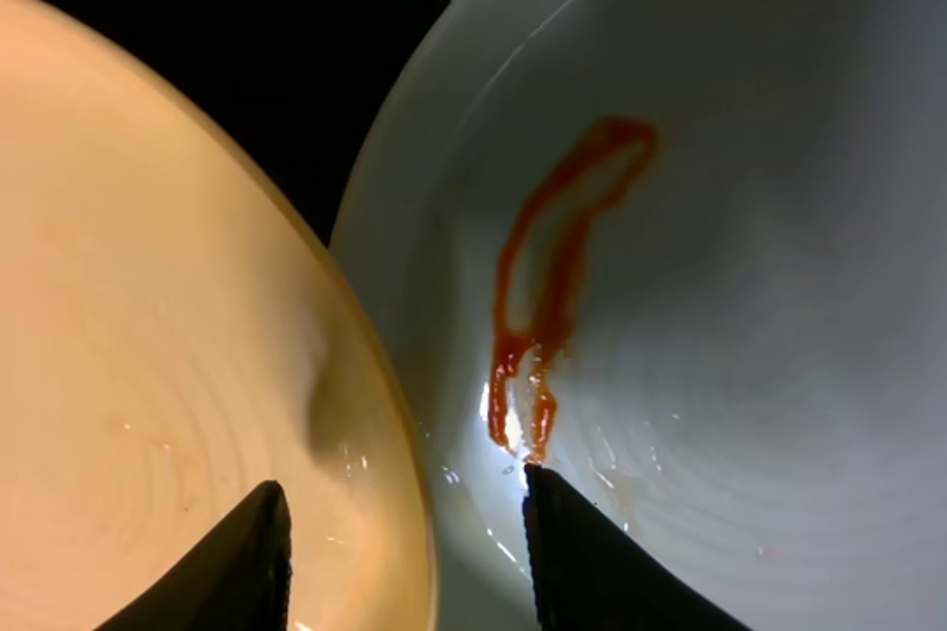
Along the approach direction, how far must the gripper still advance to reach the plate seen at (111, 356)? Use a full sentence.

The plate seen at (111, 356) lies ahead of the gripper tips, along the gripper axis, by 1.9 cm.

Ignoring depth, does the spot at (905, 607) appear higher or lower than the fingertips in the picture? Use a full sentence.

In the picture, the spot at (905, 607) appears lower than the fingertips.

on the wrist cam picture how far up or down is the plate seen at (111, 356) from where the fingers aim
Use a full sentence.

The gripper's vertical error to the plate seen at (111, 356), expressed in its own frame, is 2.1 cm up.

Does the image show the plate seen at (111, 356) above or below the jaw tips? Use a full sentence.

The plate seen at (111, 356) appears above the jaw tips in the image.

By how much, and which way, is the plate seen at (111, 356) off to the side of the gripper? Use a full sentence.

The side offset from the fingertips to the plate seen at (111, 356) works out to 5.2 cm left.

